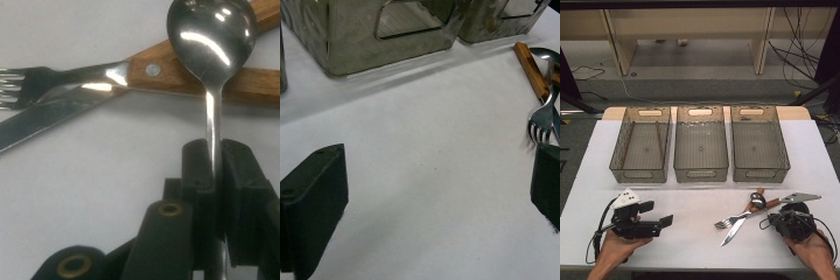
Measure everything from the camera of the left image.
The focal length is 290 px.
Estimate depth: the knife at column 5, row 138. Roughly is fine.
0.15 m
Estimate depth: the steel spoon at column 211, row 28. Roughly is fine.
0.09 m
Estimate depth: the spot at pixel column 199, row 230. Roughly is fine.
0.07 m
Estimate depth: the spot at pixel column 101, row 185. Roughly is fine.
0.13 m
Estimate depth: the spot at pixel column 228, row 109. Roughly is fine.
0.13 m
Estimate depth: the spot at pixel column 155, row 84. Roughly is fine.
0.12 m
